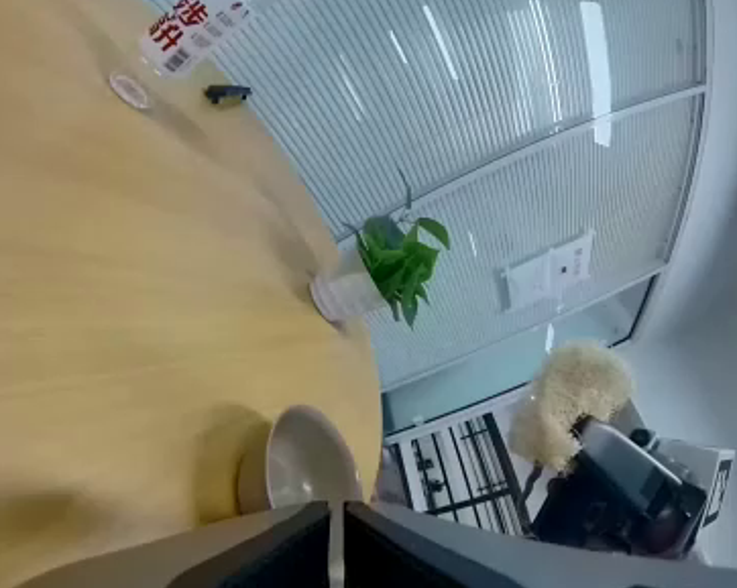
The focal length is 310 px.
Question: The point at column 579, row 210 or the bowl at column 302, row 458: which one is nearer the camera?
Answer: the bowl at column 302, row 458

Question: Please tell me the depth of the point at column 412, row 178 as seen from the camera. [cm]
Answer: approx. 98.8 centimetres

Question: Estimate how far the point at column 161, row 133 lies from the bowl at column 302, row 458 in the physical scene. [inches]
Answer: approx. 14.9 inches

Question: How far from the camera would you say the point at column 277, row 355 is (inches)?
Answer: approx. 11.9 inches

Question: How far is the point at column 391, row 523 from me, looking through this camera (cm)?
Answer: approx. 8.0 centimetres

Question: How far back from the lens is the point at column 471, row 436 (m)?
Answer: approx. 2.032 metres

